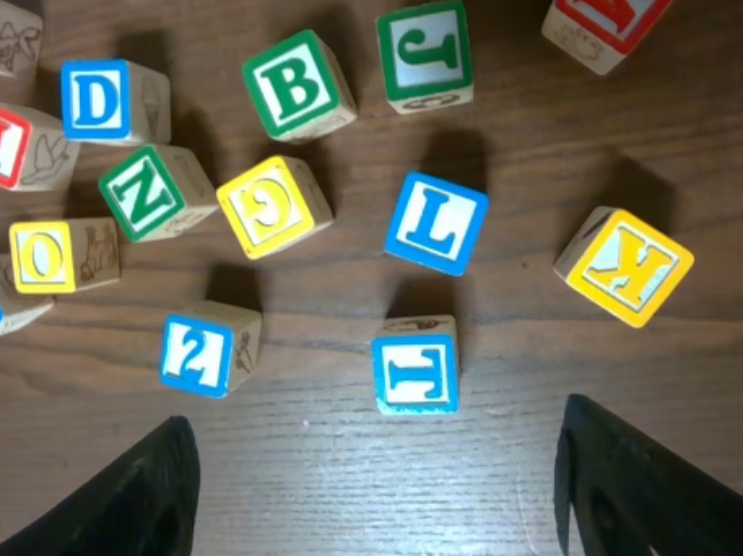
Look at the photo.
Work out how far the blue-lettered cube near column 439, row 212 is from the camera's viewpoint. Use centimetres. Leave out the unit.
18.4
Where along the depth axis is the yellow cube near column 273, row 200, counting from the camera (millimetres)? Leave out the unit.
195
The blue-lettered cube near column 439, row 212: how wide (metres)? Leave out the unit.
0.030
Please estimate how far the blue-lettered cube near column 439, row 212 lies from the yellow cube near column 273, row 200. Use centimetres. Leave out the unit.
6.1
